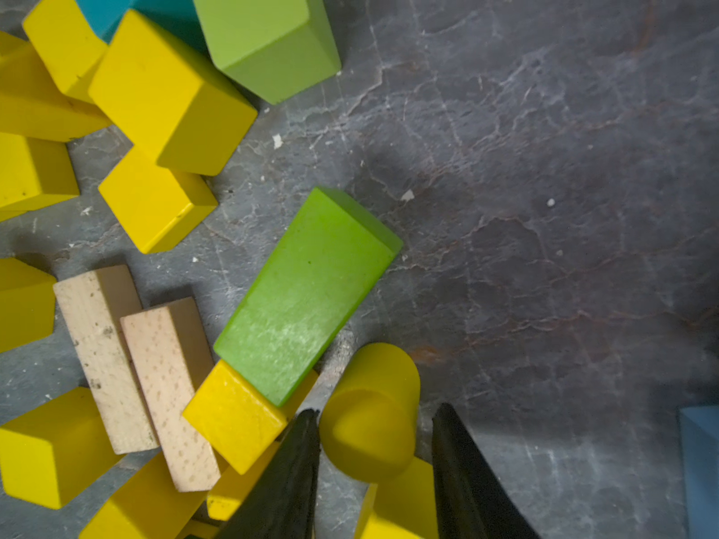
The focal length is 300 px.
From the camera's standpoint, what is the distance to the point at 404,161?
4.16 inches

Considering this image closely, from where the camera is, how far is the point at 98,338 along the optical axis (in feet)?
0.43

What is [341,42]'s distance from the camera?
0.340 ft

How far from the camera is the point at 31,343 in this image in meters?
0.16

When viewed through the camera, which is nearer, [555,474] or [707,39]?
[707,39]

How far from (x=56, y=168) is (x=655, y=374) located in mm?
242

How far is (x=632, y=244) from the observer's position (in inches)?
3.71

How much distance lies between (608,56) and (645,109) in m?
0.02

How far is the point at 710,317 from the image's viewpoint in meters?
0.09

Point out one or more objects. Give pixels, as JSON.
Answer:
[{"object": "short yellow cylinder", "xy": [371, 410]}]

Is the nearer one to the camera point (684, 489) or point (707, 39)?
point (707, 39)

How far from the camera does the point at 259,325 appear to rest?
0.316ft

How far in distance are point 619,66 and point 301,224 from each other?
0.348 feet

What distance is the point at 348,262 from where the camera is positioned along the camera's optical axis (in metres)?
0.09

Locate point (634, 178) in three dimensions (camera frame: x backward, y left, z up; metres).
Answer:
(-0.091, -0.087, 0.027)

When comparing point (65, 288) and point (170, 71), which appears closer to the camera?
point (170, 71)

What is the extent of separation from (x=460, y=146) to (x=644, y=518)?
0.14 metres

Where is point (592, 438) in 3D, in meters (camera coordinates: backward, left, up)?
(-0.108, -0.085, -0.057)
